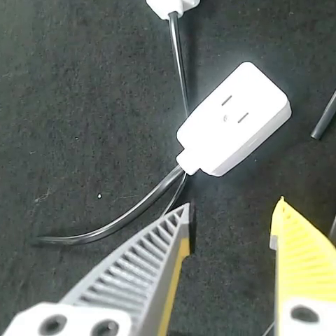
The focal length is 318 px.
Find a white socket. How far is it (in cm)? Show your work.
Position in the image: (234, 118)
Opposite edges: (185, 170), (273, 82)
Span in the image = sqrt((273 - 185)**2 + (170 - 82)**2) = 124 px
True span ~ 5.6 cm
Depth = focal length * true span / span in the image = 318 * 5.6 / 124 = 14.4 cm
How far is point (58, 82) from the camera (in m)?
0.220
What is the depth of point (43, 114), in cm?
22.0
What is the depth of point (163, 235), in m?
0.108
